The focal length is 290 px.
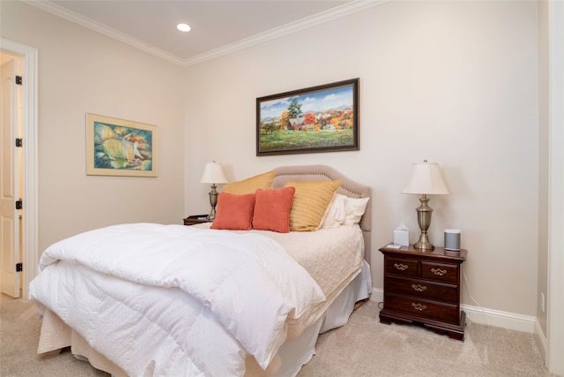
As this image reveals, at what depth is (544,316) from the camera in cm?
192

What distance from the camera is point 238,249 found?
1.40m

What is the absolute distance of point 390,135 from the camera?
279 cm

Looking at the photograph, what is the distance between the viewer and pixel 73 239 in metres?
1.78

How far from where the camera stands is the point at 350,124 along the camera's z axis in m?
2.98

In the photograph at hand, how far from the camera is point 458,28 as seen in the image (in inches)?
97.4

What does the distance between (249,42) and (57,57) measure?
2.08 m

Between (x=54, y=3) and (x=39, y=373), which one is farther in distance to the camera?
(x=54, y=3)

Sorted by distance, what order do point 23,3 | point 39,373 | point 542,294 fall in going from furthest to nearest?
point 23,3
point 542,294
point 39,373

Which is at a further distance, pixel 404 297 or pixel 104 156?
pixel 104 156

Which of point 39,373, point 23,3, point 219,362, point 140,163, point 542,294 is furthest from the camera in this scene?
point 140,163

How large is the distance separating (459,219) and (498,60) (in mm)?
1312

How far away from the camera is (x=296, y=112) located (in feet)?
10.9

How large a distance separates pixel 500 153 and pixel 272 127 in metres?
2.24

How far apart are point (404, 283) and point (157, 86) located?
3.82 metres

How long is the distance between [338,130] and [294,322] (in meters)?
2.18

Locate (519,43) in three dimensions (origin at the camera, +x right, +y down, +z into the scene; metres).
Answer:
(1.85, -1.12, 2.26)

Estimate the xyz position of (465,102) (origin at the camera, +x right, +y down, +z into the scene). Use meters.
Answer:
(1.55, -0.72, 2.45)

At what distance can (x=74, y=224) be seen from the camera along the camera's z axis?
10.3 ft

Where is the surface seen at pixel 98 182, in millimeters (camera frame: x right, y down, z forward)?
(-2127, -71, 3363)

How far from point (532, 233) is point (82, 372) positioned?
10.5 feet

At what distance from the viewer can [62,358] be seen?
1.82m
